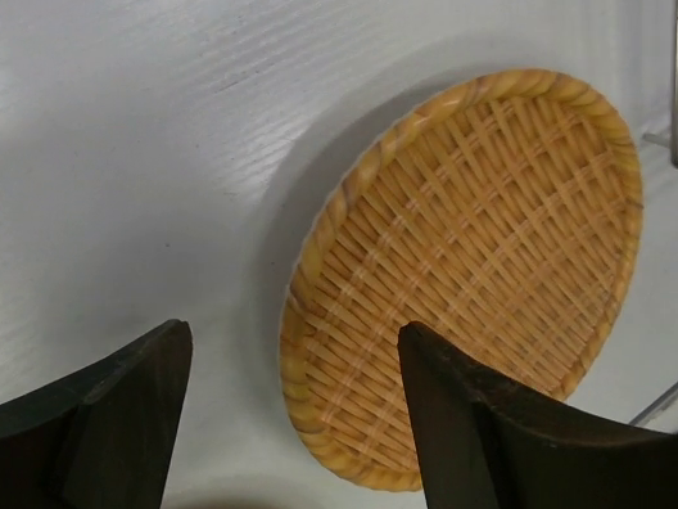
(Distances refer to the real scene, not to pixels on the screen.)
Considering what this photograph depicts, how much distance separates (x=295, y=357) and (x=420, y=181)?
7.2cm

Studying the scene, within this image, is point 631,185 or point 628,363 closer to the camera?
point 631,185

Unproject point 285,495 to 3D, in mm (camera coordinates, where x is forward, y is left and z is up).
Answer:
(214, 23, -105)

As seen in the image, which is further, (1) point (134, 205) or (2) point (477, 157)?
(2) point (477, 157)

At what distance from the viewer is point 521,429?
65 mm

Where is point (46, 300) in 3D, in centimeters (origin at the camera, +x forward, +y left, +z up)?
(14.0, 8.4, -1.3)

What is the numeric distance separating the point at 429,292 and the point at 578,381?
10.9cm

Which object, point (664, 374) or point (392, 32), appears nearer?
point (392, 32)

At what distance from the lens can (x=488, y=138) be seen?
0.177m

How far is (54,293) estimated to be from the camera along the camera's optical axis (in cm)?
14.0

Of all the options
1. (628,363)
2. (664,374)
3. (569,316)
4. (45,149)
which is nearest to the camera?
(45,149)

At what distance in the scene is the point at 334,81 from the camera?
0.523ft

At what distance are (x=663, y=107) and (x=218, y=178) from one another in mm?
213

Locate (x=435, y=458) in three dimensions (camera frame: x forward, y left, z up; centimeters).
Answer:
(10.6, -2.0, -4.3)

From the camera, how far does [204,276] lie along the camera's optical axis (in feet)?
0.528

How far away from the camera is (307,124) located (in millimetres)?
160

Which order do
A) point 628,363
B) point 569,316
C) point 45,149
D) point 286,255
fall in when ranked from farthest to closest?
point 628,363 → point 569,316 → point 286,255 → point 45,149

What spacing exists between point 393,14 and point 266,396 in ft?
0.461

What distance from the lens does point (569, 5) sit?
193 mm

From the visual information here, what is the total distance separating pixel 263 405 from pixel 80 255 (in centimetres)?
9.0

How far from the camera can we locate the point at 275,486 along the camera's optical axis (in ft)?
0.687

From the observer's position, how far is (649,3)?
0.213 metres

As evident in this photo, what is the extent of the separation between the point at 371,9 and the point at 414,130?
0.040m
